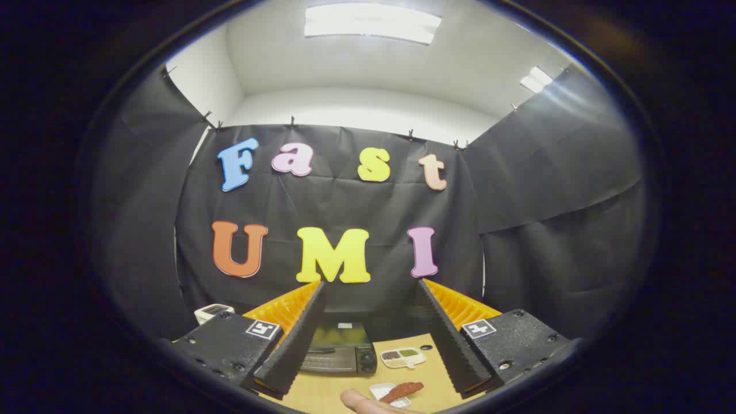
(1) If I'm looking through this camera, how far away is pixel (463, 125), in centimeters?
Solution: 172.9 cm
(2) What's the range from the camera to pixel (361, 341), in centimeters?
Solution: 46.0 cm
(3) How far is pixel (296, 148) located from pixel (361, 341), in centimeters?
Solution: 113.3 cm
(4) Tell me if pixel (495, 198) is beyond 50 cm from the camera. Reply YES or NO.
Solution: YES
